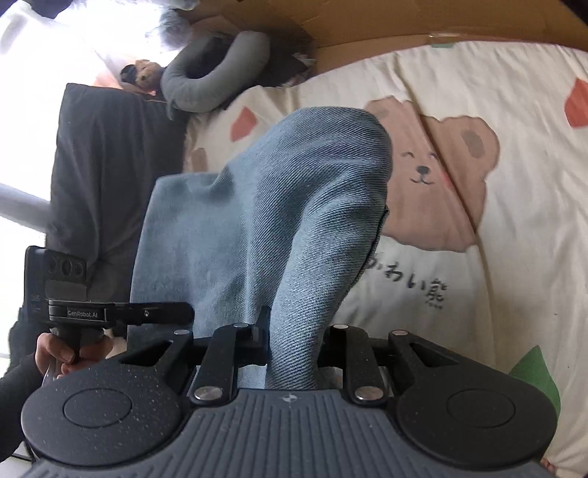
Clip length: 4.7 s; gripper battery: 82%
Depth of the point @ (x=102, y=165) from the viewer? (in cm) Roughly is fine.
55cm
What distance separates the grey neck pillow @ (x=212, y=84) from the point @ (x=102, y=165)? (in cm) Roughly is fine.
34cm
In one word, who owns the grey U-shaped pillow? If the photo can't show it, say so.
Unknown.
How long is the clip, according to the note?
The clip is 4.7 s long.
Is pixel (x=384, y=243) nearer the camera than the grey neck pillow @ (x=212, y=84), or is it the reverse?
pixel (x=384, y=243)
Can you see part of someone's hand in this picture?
Yes, a hand is visible at the left side of the photo.
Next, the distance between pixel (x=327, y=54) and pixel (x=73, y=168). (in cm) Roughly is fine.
68cm
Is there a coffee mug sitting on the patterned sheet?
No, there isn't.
